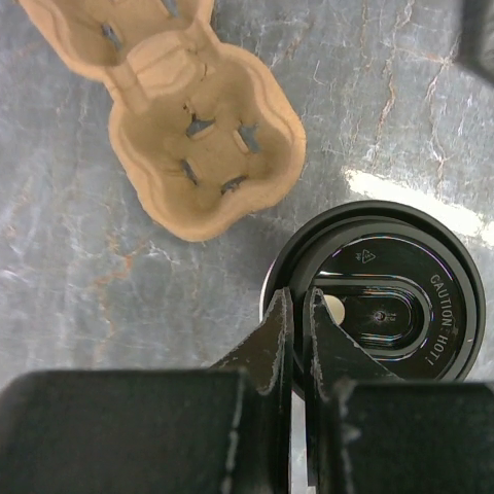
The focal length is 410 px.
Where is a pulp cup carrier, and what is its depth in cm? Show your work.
Location: (176, 113)
Edges: (108, 125), (237, 47)
Size in pixels = √((237 − 108)² + (125 − 47)²) = 151 px
Physical size ≈ 8.9 cm
Distance from the camera = focal length × physical size ÷ size in pixels = 410 × 8.9 ÷ 151 = 24.2 cm
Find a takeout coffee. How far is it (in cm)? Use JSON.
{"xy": [413, 298], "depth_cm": 14.7}
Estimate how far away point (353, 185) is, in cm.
28.4
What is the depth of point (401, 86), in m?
0.28
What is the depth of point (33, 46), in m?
0.28
